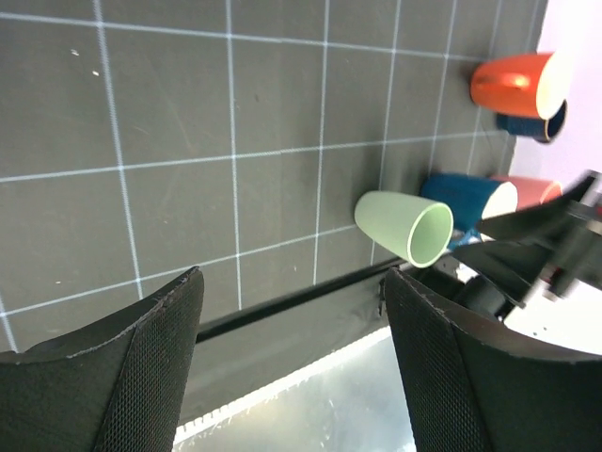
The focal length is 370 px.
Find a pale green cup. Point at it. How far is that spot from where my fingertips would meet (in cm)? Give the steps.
Where the fingertips would meet: pixel (293, 273), depth ≈ 14.9 cm
Pale green cup: pixel (404, 226), depth ≈ 40.8 cm
Forward = object depth - fingertip depth = 40.8 - 14.9 = 25.9 cm
Right of the fingertips ≈ 11.7 cm
Down from the fingertips ≈ -2.0 cm
Straight-line distance = √(forward² + right² + down²) = √(25.9² + 11.7² + (-2.0)²) = 28.5 cm
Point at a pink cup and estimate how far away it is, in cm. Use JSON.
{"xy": [541, 190], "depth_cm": 57.4}
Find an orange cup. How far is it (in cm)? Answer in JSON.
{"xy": [514, 83], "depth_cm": 46.2}
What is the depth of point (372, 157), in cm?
47.8
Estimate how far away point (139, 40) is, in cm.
29.0
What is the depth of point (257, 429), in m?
0.509
